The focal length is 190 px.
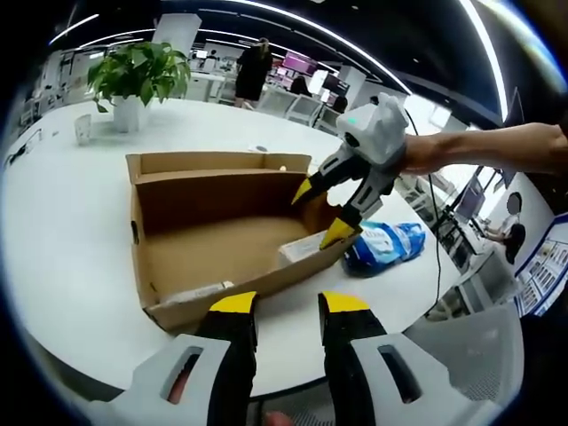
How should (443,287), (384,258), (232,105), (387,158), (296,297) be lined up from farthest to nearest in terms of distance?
1. (232,105)
2. (443,287)
3. (384,258)
4. (296,297)
5. (387,158)

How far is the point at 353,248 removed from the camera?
330 millimetres

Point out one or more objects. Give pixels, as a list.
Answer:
- table (61, 222)

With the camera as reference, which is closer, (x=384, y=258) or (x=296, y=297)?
(x=296, y=297)

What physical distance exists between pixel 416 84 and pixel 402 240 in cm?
578.2

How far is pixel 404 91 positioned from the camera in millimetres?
4263

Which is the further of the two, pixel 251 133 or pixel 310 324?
pixel 251 133

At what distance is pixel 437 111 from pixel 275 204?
5.796 metres

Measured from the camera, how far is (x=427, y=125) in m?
3.792

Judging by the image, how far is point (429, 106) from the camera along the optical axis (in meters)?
3.635

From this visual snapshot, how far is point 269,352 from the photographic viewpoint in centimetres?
17.2

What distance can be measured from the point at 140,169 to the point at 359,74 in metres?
6.871

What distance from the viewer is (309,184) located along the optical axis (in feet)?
0.904

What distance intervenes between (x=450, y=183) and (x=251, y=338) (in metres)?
4.625

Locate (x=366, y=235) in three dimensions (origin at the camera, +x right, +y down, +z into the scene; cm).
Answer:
(15.6, 5.0, 36.1)

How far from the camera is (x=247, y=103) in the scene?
6.596ft

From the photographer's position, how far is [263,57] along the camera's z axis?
1.954m

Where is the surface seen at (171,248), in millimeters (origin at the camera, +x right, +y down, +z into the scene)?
(-167, 52, 221)
